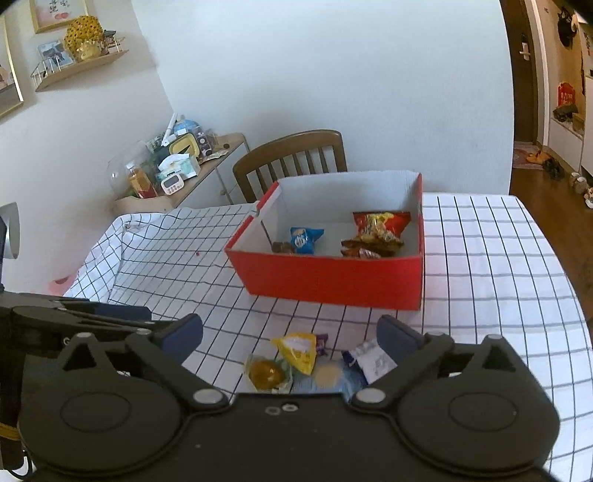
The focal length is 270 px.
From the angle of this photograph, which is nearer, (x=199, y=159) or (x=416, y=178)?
(x=416, y=178)

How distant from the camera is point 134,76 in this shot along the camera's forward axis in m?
0.960

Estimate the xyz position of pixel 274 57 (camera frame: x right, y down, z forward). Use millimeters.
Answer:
(-68, -831, 963)

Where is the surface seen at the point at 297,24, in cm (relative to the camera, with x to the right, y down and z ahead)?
(2.8, -92.4, 83.6)

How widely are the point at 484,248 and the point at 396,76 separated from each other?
2.841 feet

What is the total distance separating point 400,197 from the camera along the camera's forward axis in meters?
0.464

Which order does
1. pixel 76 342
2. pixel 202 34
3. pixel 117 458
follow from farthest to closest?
1. pixel 202 34
2. pixel 76 342
3. pixel 117 458

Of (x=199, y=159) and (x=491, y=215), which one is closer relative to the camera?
(x=491, y=215)

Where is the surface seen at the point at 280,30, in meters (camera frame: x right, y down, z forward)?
(-0.041, -0.918, 0.869)

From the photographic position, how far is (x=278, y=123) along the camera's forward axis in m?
1.183

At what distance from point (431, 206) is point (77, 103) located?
4.089 feet

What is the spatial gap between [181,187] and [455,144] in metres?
1.154

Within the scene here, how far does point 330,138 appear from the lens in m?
1.016

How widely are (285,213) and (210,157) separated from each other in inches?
28.70

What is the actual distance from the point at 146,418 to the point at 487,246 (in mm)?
508

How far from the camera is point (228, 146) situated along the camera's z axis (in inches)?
46.78

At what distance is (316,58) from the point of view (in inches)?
36.63

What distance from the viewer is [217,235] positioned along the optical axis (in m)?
0.660

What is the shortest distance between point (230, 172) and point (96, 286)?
73.2cm

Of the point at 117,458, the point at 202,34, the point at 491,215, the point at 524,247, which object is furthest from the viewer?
the point at 202,34

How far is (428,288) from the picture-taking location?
374mm

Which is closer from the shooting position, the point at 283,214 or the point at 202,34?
the point at 283,214

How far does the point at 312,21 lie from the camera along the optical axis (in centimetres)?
81.4
